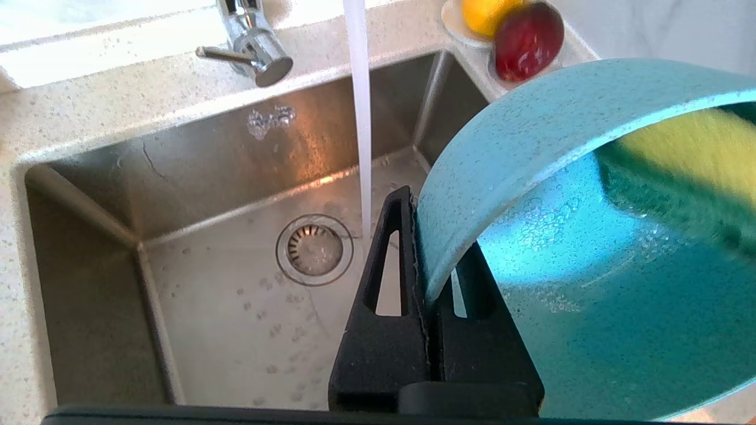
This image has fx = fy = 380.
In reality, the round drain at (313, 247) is 11.6 centimeters wide.
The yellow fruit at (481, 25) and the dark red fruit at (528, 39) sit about 7.7 centimeters from each other.
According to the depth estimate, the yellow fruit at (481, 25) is 49.2 centimeters from the camera.
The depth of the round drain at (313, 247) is 58.8 centimeters.
